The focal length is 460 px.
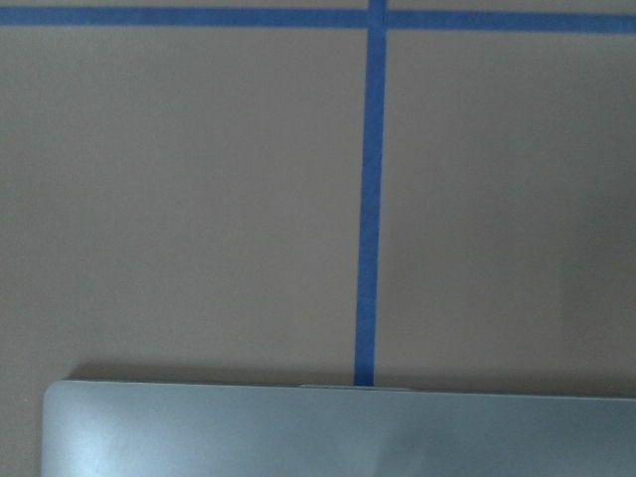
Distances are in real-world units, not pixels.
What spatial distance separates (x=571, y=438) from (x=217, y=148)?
0.223 metres

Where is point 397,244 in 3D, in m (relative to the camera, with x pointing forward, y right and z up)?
(0.230, 0.039, -0.002)

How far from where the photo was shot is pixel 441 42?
23.1 cm

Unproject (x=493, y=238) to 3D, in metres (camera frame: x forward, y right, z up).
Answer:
(0.229, 0.087, 0.001)

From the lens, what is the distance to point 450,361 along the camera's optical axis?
228 millimetres

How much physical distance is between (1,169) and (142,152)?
0.076m

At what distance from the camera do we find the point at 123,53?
238mm

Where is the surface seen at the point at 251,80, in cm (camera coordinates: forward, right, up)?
(23.5, -3.4, 8.1)

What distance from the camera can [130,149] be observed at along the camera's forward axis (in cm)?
23.7

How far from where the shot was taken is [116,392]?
0.753 feet

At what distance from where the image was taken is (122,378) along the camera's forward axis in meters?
0.235

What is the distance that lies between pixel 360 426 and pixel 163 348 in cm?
10.6

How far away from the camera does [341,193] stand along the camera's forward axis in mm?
232

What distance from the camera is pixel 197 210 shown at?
0.771 feet

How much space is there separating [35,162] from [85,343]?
0.097 m

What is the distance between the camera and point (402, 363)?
0.229m

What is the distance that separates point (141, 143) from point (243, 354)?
0.393 ft

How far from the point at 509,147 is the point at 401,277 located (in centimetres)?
8.4
